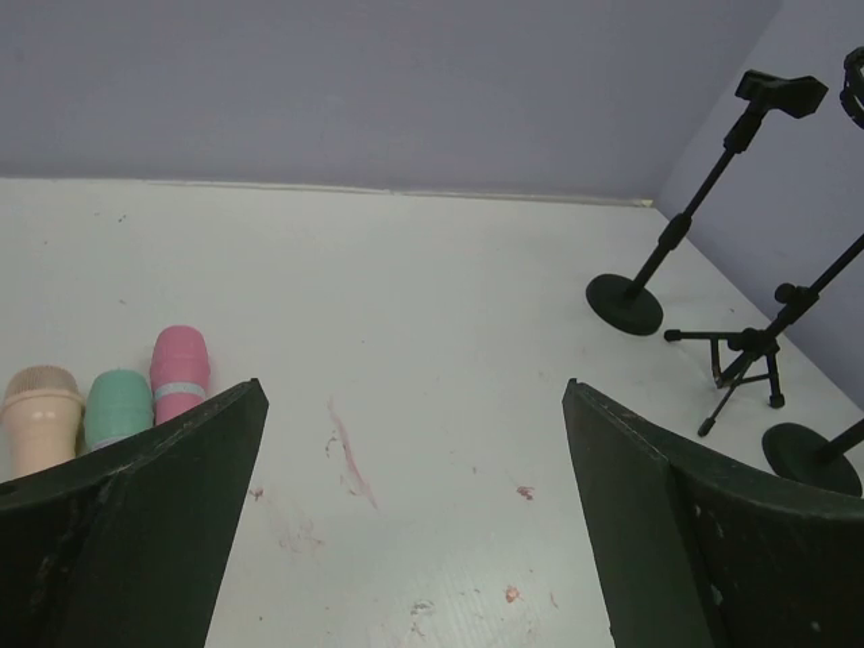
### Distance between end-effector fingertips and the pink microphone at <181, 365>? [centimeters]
32.9

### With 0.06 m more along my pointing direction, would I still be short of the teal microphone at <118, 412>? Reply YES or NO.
YES

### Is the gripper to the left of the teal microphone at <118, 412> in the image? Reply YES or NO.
NO

